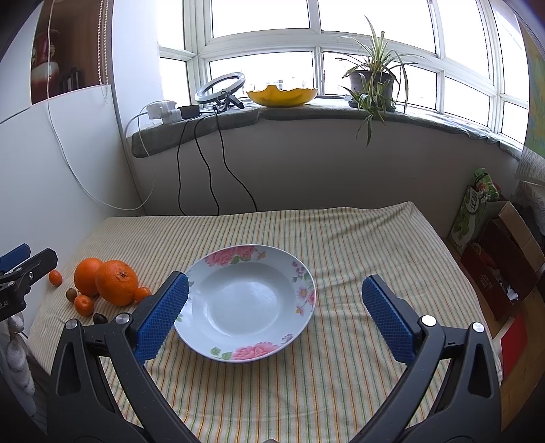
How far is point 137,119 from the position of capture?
0.57 meters

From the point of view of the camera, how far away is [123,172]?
0.56m

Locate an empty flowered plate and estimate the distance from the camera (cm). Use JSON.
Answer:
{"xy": [249, 300], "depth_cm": 26.1}

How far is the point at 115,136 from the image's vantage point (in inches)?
19.79

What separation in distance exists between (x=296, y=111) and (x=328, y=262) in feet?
1.21

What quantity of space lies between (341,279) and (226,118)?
1.500ft

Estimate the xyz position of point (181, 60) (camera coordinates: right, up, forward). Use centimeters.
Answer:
(-53.4, 89.9, 88.8)

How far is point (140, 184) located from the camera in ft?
1.99

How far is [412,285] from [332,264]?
0.432 feet

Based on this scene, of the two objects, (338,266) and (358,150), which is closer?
(338,266)

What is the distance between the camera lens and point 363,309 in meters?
0.23

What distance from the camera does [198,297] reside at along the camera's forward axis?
0.25 metres

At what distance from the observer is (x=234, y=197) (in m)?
0.61

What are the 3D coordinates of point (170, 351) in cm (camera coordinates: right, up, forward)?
(-12.7, -16.8, 19.6)

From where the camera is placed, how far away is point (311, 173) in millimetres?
555

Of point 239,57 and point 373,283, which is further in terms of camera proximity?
point 239,57

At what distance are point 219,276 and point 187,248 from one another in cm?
11.4

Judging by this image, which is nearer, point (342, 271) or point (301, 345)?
point (301, 345)
